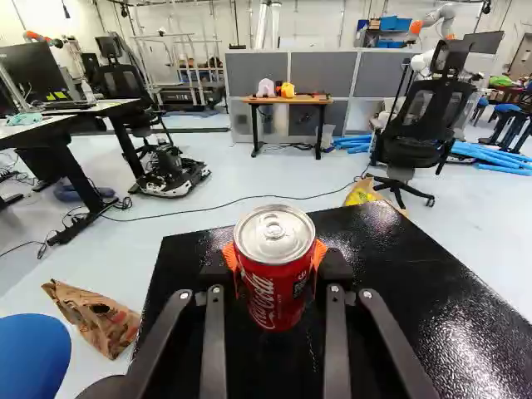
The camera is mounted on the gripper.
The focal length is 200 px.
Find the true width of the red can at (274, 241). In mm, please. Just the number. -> 49
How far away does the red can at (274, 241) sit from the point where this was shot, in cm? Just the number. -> 13
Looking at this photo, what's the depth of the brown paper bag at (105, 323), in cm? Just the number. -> 76
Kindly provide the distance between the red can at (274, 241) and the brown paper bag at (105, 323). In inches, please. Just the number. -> 40
